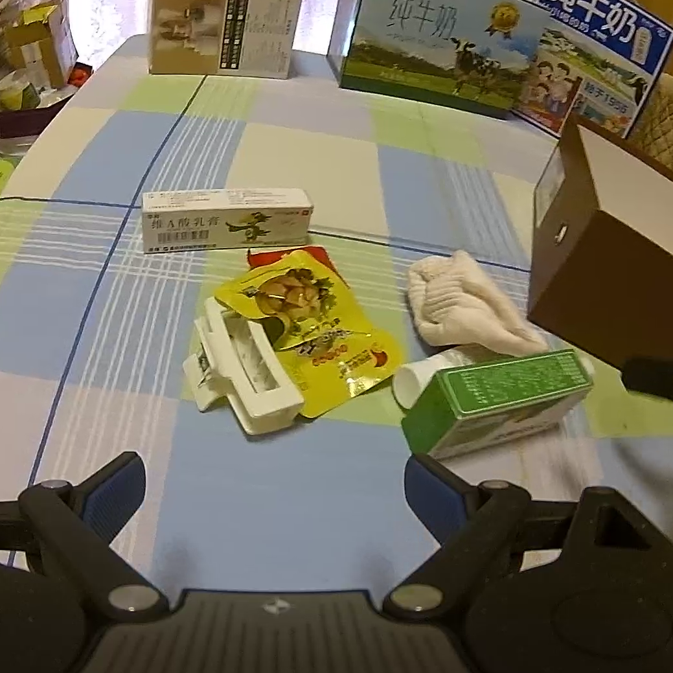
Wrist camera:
### From this photo, how wide is the long white ointment carton at 227,220? [cm]
4.5 centimetres.

### How long is the long white ointment carton at 227,220? [cm]
12.6 centimetres.

### Give the depth of the beige carton at 225,28 relative to the camera. [cm]
50.5 centimetres.

### Find the depth of the yellow snack pouch at 308,319. [cm]
29.6 centimetres.

### Can you tell how far the crumpled white cloth at 464,306 is from the camera? [cm]
29.7 centimetres.

